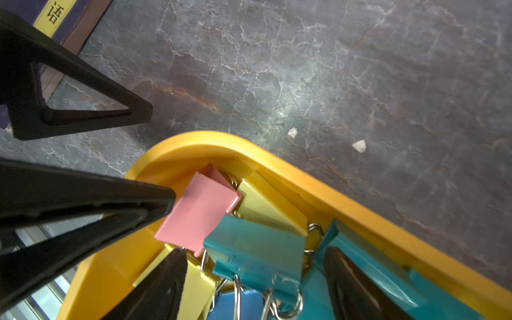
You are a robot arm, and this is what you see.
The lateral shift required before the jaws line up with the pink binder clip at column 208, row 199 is 1.1 inches to the left.
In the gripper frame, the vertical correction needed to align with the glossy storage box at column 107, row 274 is 0.3 inches down.
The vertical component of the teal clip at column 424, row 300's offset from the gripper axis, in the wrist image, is 0.6 inches down.
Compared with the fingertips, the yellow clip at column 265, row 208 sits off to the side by 0.3 inches to the right.
